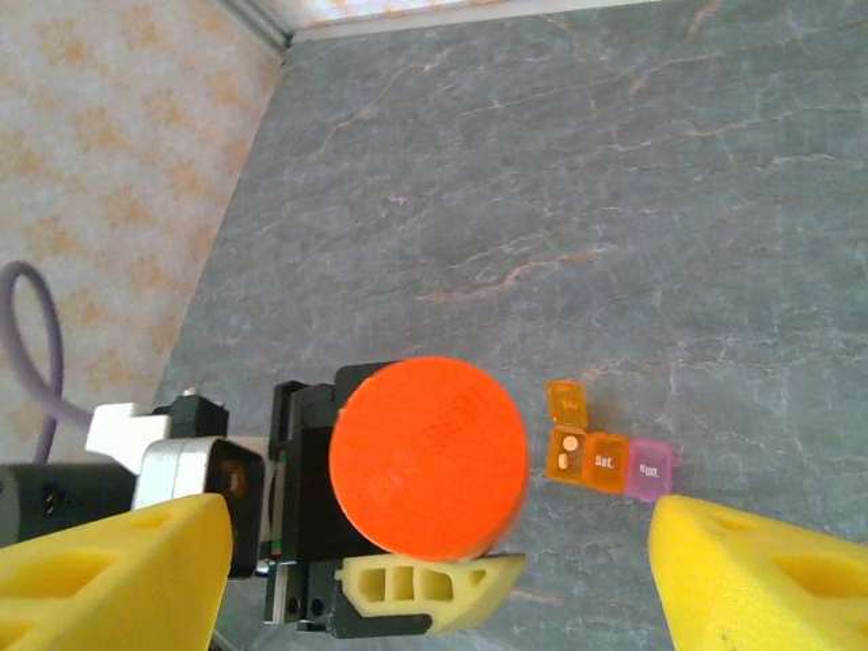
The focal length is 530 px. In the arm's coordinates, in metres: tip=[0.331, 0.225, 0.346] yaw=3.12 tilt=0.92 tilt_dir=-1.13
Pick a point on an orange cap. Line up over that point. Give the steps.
Orange cap: pixel (429, 461)
Going straight down, the gripper lands at: (521, 517)
Offset right in the picture ≈ -0.021 m
Offset up in the picture ≈ 0.014 m
Picture right, in the arm's axes = (cos(yaw), sin(yaw)) = (cos(3.12), sin(3.12)) = (-1.000, 0.022)
Picture up, in the arm's axes = (-sin(yaw), cos(yaw)) = (-0.022, -1.000)
Move = offset right · picture right + offset up · picture up = -0.021 · (-1.000, 0.022) + 0.014 · (-0.022, -1.000) = (0.021, -0.014) m
Target = tip + move = (0.331, 0.225) + (0.021, -0.014) = (0.352, 0.211) m
Length of the move = √(0.021² + (-0.014)²) = 0.025 m
Already lined up (within 0.02 m)? 0.025 ≥ 0.02, so no
